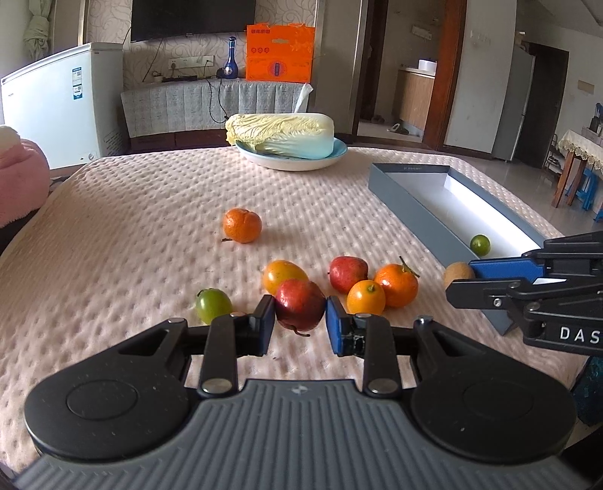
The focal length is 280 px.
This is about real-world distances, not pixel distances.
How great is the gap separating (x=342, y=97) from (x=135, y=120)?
1.573 m

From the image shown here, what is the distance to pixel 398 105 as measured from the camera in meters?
3.277

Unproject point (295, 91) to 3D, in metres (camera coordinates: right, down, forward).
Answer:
(-0.033, -0.908, 1.602)

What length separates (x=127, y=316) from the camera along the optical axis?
195 millimetres

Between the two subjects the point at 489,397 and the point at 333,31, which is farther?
the point at 333,31

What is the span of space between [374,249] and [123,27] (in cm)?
237.3

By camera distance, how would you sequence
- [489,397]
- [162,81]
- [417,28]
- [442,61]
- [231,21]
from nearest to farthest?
1. [489,397]
2. [231,21]
3. [162,81]
4. [442,61]
5. [417,28]

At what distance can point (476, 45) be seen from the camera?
188.1 centimetres

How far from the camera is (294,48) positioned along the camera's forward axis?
1.428 metres

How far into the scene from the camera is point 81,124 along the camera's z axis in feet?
3.955

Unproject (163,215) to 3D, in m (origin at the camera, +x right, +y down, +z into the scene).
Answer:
(-0.171, -0.026, 0.322)

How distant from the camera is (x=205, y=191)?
0.383 meters

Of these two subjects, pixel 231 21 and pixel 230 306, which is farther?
pixel 231 21

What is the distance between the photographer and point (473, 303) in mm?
147

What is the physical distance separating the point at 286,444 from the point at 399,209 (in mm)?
349

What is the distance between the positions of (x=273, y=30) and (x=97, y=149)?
128.0 cm

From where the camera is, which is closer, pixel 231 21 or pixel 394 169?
pixel 394 169

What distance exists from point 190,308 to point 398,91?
3823mm

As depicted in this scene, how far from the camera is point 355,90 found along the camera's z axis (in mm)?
2049

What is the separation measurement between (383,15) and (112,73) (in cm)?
311.0

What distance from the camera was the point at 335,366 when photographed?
7.25 inches

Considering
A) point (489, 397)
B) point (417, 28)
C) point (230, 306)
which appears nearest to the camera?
point (489, 397)

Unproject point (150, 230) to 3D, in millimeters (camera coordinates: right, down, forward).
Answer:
(-175, -7, 296)
